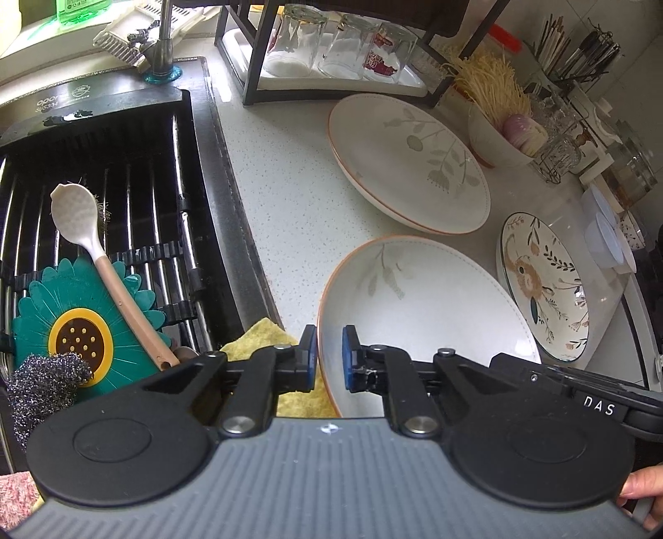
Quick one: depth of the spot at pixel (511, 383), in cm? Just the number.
7
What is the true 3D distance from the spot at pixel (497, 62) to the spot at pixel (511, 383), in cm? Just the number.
42
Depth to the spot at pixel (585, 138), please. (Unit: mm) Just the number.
387
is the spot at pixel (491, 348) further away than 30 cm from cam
No
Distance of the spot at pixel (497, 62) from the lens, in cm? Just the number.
31
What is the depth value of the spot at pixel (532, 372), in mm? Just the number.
167
